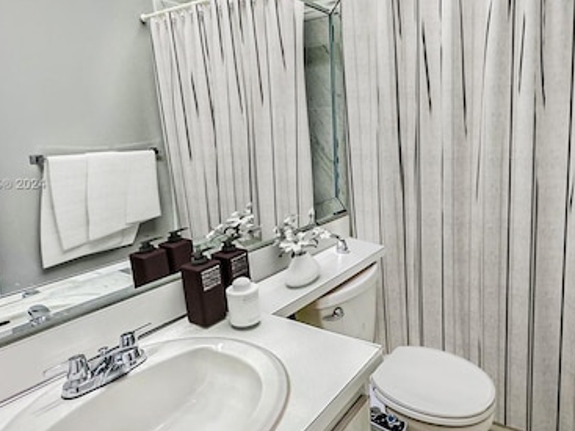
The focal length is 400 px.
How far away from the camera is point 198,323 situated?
112cm

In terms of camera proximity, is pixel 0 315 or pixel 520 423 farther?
pixel 520 423

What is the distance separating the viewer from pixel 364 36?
5.39 feet

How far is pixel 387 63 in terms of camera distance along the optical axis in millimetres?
1596

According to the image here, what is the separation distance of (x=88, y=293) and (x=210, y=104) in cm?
63

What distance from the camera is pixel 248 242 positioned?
144cm

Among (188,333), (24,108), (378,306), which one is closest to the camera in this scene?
(24,108)

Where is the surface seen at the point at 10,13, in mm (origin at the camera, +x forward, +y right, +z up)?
(870, -546, 413)

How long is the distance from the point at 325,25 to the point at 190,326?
1.36 metres

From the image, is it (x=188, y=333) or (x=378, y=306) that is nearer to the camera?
(x=188, y=333)

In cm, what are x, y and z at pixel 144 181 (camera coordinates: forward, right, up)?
(113, -36, 10)

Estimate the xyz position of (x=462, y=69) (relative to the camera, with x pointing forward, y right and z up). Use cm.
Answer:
(144, 69, 58)

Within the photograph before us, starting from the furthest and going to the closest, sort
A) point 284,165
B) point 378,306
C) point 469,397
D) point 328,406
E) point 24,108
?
point 378,306, point 284,165, point 469,397, point 24,108, point 328,406

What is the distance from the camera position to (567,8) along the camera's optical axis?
3.89 feet

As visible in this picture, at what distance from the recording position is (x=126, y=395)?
91 centimetres

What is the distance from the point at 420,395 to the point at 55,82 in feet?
4.51

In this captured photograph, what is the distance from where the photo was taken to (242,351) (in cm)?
96

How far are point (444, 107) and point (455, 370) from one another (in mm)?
1002

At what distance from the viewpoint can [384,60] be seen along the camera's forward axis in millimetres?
1599

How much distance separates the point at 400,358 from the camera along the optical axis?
5.04ft

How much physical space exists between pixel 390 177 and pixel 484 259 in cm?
51

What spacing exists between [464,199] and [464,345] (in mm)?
641

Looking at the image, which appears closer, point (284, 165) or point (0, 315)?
point (0, 315)
